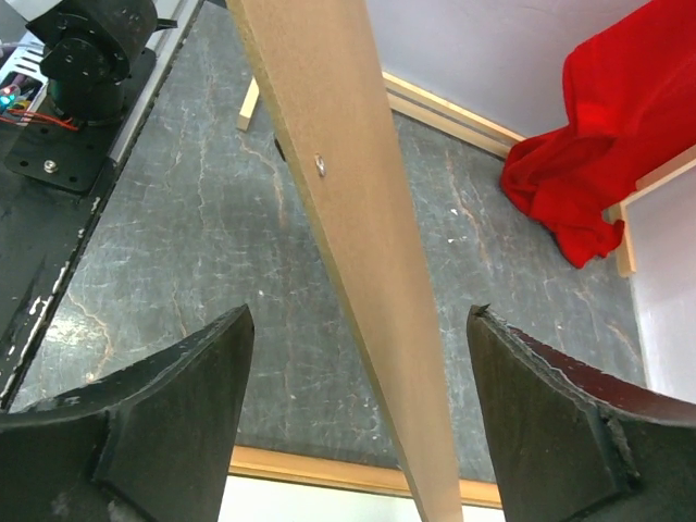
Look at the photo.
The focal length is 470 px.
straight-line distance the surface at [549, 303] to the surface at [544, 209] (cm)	13.4
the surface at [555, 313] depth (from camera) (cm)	61.5
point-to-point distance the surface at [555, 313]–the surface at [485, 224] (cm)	15.0
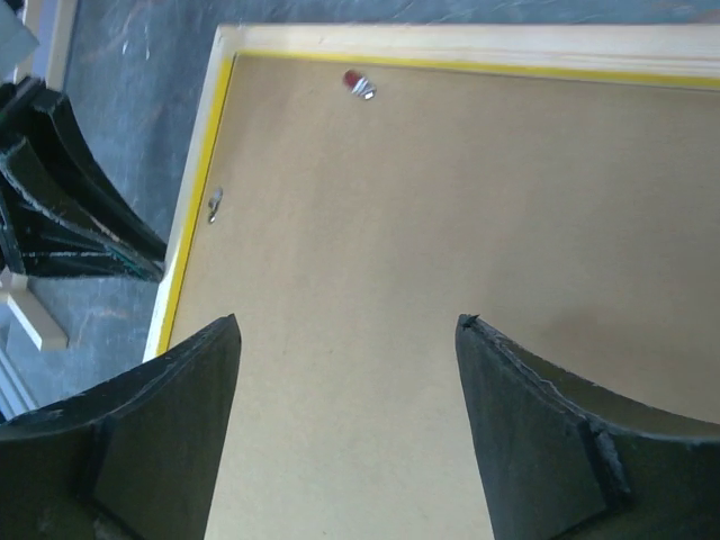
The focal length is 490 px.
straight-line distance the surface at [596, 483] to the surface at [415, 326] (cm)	15.5
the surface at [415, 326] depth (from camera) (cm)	22.0
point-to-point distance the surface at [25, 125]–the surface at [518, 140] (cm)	25.3
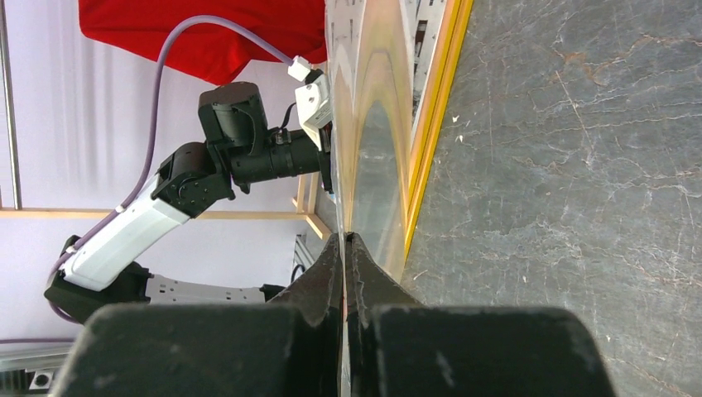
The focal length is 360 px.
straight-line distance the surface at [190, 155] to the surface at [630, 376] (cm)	44.8
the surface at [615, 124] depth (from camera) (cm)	23.8
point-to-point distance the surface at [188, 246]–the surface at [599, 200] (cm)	87.8
